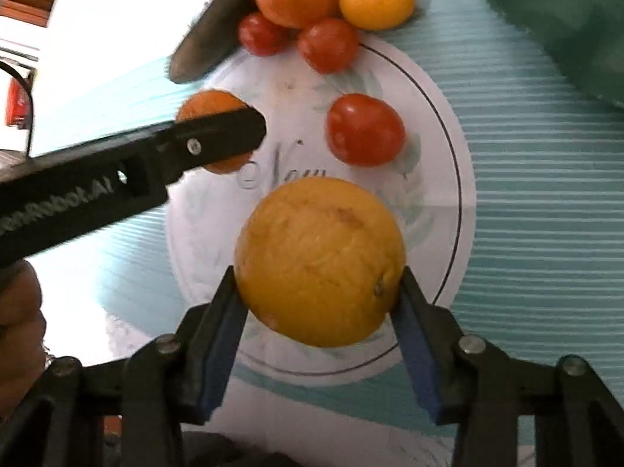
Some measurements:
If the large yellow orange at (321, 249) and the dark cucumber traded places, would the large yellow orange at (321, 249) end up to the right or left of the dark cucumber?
Left.

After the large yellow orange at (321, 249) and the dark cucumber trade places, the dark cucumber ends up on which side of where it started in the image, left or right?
Right.

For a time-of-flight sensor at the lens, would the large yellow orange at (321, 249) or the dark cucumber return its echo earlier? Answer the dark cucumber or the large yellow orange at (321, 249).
The large yellow orange.

